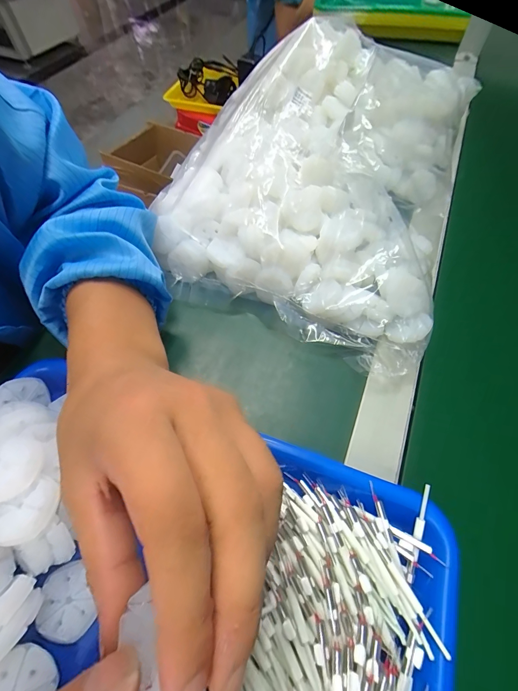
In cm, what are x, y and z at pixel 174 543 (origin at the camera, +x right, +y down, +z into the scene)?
(-2.6, 6.1, 9.5)

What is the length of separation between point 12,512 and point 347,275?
0.953ft

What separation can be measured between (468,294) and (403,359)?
837 millimetres

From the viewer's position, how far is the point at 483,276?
33.71 inches

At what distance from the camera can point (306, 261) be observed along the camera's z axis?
0.29 m

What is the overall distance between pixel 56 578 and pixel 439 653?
22.3 cm

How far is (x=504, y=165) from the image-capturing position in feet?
2.11

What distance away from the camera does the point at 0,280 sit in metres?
0.24

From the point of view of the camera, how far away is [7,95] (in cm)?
21.2

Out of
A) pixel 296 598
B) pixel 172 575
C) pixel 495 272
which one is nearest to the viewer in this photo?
pixel 172 575

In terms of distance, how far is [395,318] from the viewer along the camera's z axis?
27.8 centimetres

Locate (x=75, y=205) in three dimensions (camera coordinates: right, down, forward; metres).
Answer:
(-0.147, -0.112, 0.248)

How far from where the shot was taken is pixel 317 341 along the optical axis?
0.925 feet

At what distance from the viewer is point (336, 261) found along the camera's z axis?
0.933 feet

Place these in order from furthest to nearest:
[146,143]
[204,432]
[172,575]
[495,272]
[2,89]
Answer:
[146,143], [495,272], [2,89], [204,432], [172,575]

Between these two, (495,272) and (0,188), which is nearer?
(0,188)

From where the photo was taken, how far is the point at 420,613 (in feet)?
0.55

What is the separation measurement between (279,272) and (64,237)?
17.2 cm

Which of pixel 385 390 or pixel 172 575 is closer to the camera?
pixel 172 575

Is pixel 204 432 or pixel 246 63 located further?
pixel 246 63

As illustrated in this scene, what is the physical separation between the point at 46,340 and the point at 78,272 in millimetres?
124

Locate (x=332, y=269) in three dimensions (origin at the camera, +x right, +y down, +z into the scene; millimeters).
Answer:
(68, -70, 286)

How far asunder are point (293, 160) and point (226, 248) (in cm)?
11.4
